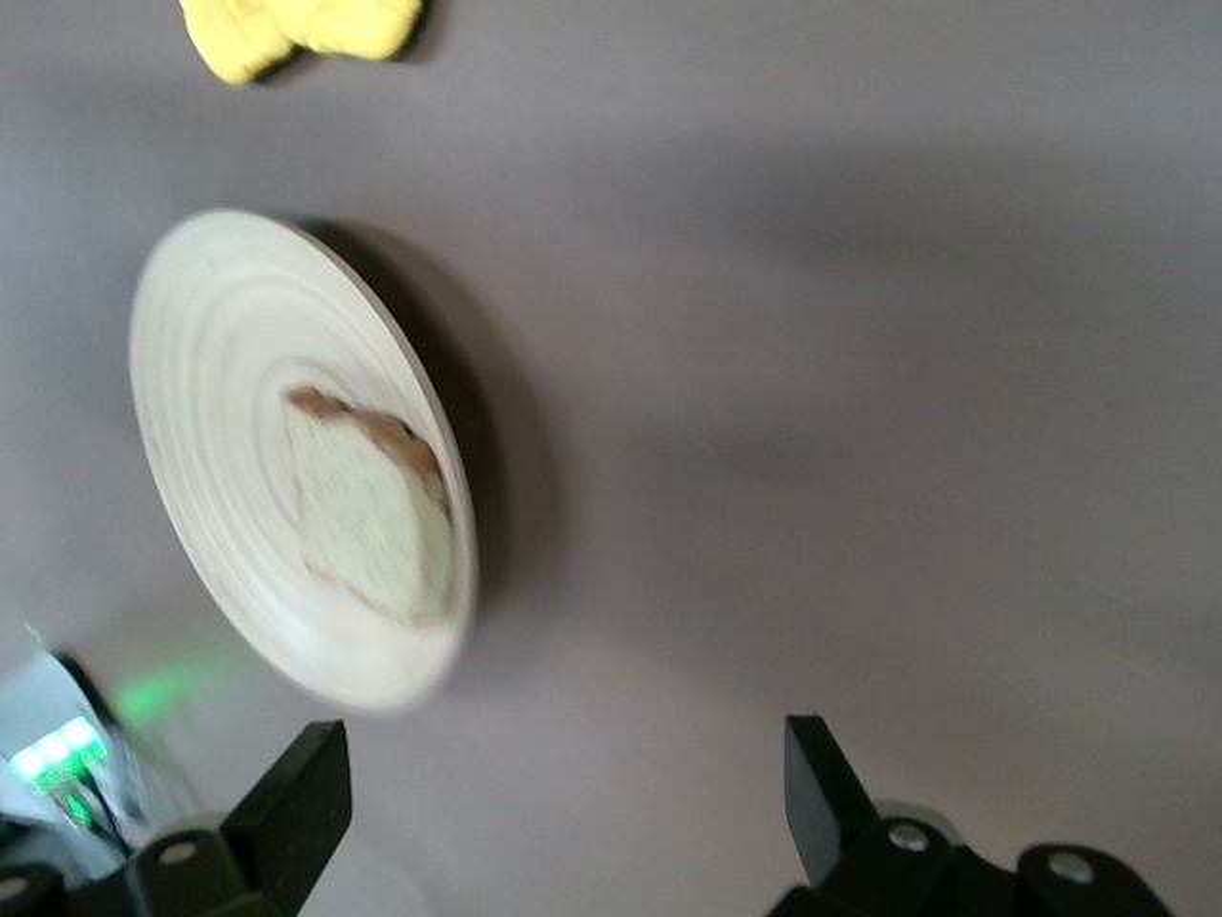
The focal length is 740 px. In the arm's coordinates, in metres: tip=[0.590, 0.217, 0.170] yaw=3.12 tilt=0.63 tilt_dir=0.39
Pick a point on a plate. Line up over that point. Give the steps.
Plate: pixel (249, 314)
Spot straight below the gripper: (819, 484)
Offset right in the picture ≈ -0.333 m
Offset up in the picture ≈ 0.046 m
Picture right, in the arm's axes = (cos(yaw), sin(yaw)) = (cos(3.12), sin(3.12)) = (-1.000, 0.022)
Picture up, in the arm's axes = (-sin(yaw), cos(yaw)) = (-0.022, -1.000)
Move = offset right × picture right + offset up × picture up = -0.333 × (-1.000, 0.022) + 0.046 × (-0.022, -1.000) = (0.332, -0.053) m
New position = tip + move = (0.590, 0.217) + (0.332, -0.053) = (0.922, 0.164) m
Length of the move = √(0.332² + (-0.053)²) = 0.336 m
Lined up before the move (within 0.02 m)? 0.336 ≥ 0.02, so no
